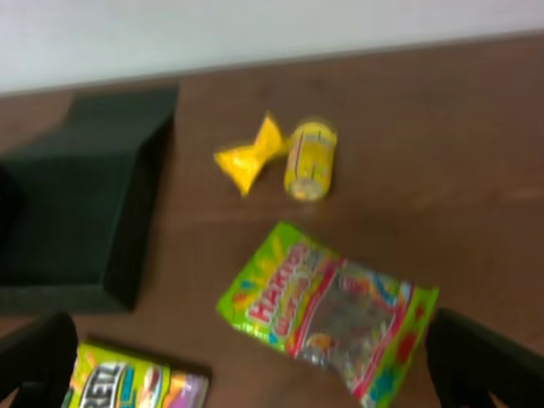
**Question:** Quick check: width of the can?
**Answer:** 5.3 cm

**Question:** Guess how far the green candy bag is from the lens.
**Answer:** 34.3 cm

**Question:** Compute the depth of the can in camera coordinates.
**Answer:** 45.3 cm

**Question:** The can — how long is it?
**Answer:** 10.4 cm

